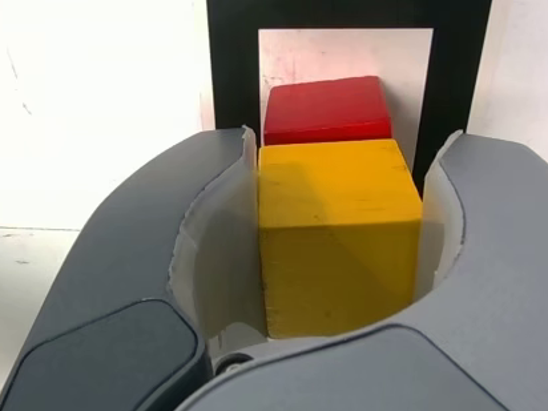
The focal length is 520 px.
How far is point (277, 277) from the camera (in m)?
0.124
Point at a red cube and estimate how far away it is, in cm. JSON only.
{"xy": [342, 108], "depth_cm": 16.6}
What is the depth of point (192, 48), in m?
0.190
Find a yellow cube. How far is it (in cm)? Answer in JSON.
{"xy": [339, 204], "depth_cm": 12.3}
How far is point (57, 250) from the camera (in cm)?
24.7
